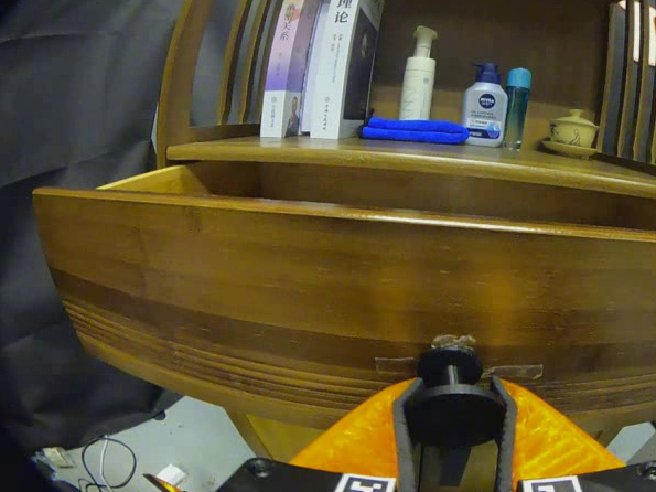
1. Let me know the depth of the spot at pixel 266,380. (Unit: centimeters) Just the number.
16.5
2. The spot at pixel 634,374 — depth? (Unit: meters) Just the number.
0.116
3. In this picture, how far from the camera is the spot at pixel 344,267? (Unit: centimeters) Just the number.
13.8
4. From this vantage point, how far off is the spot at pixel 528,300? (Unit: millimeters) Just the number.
121
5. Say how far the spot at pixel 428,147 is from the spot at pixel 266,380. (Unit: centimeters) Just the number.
29.8
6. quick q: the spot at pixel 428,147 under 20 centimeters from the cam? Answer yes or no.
No
